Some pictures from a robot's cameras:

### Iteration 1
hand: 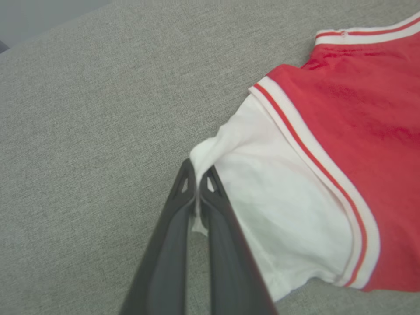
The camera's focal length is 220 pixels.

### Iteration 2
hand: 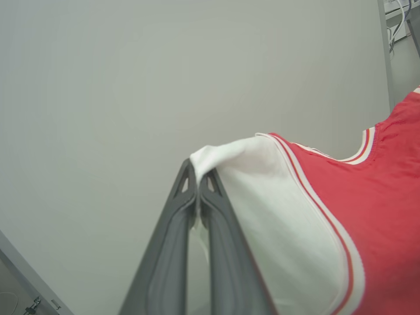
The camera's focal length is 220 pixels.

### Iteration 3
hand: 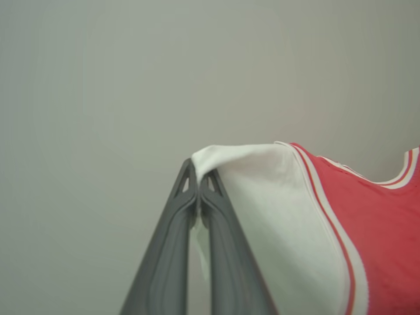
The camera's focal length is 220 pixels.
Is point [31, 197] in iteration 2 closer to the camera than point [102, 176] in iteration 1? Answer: no
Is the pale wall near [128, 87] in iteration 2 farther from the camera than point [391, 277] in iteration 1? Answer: yes
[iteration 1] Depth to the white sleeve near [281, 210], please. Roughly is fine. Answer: 0.13 metres
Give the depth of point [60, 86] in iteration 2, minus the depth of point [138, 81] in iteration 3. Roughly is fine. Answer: 0.10 metres
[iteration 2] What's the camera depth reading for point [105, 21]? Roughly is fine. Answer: 0.40 metres
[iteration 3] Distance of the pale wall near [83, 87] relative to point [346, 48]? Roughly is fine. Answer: 0.41 metres
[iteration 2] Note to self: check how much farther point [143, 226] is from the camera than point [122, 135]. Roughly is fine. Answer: 0.07 metres
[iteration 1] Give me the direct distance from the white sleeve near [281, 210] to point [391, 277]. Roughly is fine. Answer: 0.08 metres
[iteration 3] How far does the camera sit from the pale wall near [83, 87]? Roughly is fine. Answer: 0.29 metres
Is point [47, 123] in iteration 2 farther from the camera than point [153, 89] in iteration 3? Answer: yes
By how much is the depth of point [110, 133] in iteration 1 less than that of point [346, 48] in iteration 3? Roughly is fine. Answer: 0.19 metres
